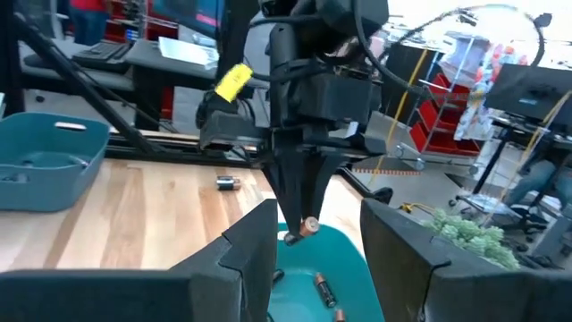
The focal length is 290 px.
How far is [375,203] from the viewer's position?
0.10 metres

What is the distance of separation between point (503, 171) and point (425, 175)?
32.49 inches

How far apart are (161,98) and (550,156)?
121.93 inches

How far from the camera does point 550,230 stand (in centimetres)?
246.5

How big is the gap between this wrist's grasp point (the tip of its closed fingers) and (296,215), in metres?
0.15

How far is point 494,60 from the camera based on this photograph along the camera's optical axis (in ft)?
11.29

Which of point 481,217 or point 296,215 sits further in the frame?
point 481,217

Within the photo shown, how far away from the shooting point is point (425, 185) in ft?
11.02

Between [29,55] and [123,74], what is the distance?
0.774ft

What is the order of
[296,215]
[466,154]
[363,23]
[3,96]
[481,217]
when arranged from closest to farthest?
[363,23]
[296,215]
[3,96]
[481,217]
[466,154]

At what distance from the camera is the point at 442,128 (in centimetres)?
362.3

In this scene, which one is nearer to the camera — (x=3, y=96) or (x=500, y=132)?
(x=3, y=96)

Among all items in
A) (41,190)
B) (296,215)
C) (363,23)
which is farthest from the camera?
(41,190)

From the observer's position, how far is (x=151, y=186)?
1.767 ft

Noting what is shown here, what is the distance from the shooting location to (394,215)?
88mm

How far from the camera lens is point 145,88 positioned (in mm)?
921

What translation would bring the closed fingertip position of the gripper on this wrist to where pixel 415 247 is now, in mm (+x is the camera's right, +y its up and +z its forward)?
(19, -1, -42)

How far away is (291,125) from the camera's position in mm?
251

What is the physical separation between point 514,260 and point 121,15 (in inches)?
161.83

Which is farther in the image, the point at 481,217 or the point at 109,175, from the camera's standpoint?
the point at 481,217

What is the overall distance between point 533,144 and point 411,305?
312.0 centimetres

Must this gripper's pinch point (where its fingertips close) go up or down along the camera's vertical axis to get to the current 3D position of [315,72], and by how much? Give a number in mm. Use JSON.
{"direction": "up", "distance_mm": 93}

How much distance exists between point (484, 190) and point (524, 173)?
66.7 centimetres

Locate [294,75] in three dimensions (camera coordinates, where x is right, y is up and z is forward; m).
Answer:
(0.005, 0.077, 0.257)

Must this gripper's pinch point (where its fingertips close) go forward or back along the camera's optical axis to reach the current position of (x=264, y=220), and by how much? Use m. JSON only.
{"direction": "back", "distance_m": 0.023}

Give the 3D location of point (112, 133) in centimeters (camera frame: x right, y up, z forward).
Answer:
(-40.9, 6.6, 66.5)

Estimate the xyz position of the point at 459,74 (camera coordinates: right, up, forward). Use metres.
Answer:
(2.094, 1.078, 3.536)
